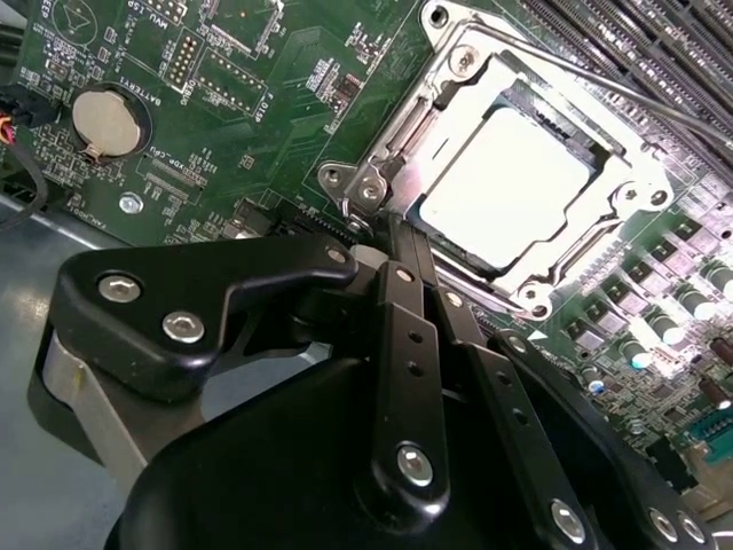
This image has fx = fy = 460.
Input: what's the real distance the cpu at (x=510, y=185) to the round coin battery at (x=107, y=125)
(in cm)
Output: 12.5
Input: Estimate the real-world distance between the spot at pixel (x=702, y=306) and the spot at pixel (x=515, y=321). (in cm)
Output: 6.5
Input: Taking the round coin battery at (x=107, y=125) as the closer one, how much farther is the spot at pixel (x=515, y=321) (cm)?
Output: 4.1
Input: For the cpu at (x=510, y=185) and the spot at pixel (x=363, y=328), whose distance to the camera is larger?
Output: cpu at (x=510, y=185)
